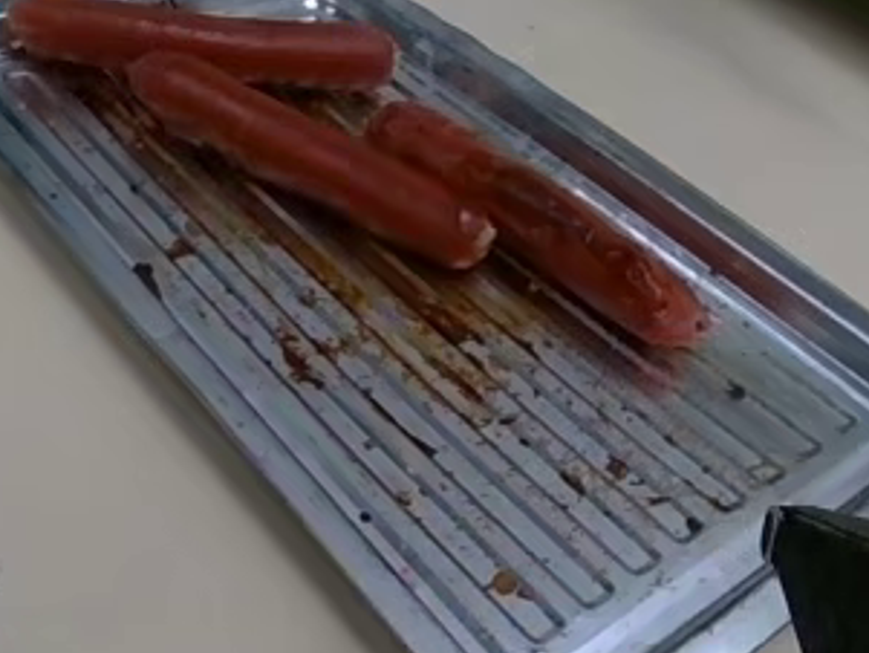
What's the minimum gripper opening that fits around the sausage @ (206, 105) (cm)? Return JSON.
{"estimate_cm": 1.7}

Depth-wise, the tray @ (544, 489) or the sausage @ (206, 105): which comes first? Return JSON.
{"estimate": "tray"}

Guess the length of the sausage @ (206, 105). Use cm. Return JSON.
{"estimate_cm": 9.4}

